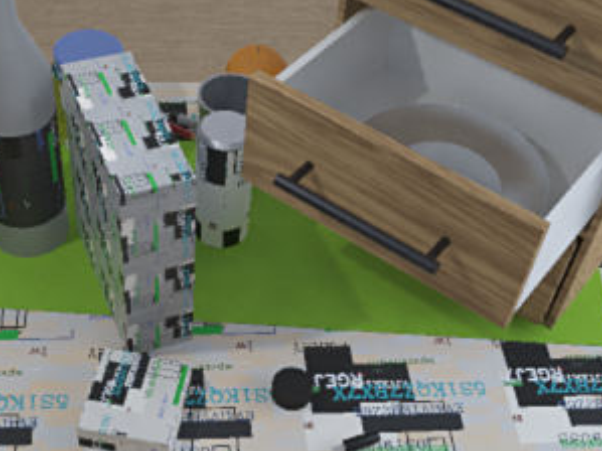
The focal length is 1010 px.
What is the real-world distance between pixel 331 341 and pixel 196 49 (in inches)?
77.07

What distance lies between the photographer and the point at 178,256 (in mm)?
823

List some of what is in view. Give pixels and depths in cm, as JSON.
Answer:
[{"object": "box", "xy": [135, 405], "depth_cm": 82.2}, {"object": "bottle", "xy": [13, 115], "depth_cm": 84.0}, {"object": "cap", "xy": [292, 389], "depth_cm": 86.4}]

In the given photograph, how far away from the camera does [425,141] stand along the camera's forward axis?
92.6cm

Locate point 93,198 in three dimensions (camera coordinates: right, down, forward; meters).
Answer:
(-0.176, -0.023, 0.857)

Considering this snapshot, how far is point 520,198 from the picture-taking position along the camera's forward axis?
0.875 metres

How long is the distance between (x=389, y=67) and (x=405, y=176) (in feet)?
0.868

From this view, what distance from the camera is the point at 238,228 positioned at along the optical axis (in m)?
0.977

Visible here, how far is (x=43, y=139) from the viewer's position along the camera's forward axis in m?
0.875

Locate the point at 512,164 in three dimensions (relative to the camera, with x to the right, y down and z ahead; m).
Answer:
(0.184, -0.053, 0.907)

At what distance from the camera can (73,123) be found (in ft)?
2.825

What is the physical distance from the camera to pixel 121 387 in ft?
2.735

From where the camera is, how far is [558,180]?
2.996 feet
